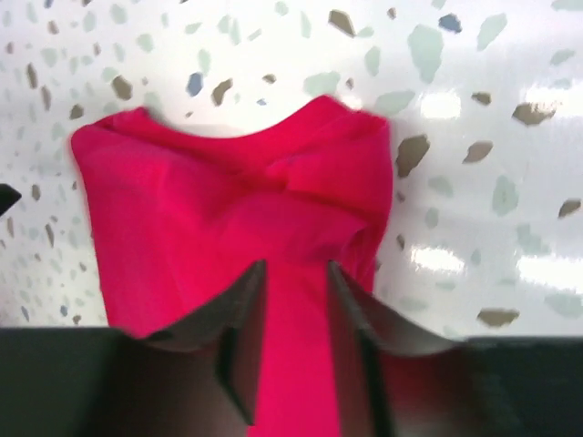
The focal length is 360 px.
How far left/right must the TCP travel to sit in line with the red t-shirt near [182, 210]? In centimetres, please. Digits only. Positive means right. -7
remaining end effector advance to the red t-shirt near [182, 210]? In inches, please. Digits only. 3
